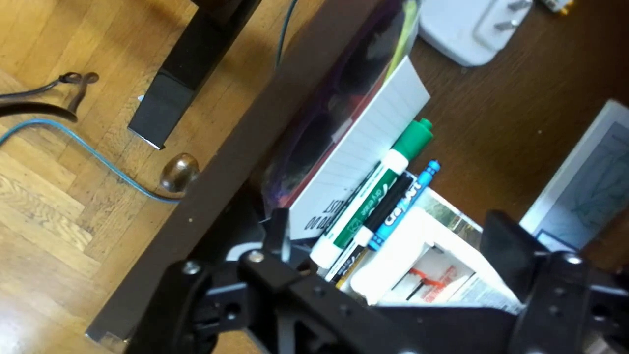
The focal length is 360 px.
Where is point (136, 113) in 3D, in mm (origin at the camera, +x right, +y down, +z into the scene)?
(-333, -119, 663)

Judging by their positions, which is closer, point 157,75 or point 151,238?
point 157,75

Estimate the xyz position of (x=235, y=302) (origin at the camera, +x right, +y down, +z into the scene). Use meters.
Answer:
(-0.026, 0.039, 0.114)

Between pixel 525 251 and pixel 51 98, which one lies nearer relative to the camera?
pixel 525 251

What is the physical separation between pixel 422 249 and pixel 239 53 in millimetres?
656

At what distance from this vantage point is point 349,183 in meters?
0.235

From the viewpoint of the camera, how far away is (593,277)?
4.29 inches

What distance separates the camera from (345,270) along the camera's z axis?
0.252 m

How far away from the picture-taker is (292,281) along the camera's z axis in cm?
9.5

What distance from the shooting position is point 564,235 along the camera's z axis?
0.865 feet

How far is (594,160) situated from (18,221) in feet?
3.645

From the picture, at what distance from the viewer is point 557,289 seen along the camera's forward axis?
3.66 inches

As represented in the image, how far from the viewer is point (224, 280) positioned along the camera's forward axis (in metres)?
0.111

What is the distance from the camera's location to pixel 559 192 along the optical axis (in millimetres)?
258

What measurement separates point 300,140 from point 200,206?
0.067 metres

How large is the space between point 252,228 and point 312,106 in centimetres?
8.3

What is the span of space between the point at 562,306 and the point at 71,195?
3.280 ft

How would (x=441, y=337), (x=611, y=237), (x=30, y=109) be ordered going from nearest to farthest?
(x=441, y=337) → (x=611, y=237) → (x=30, y=109)

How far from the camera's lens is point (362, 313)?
8.4 centimetres

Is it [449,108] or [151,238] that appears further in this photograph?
[151,238]

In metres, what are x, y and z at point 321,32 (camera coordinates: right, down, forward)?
(0.002, -0.067, 0.166)

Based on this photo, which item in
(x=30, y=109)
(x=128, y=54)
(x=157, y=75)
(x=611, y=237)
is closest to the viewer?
(x=611, y=237)

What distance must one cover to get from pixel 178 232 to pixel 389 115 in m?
0.131
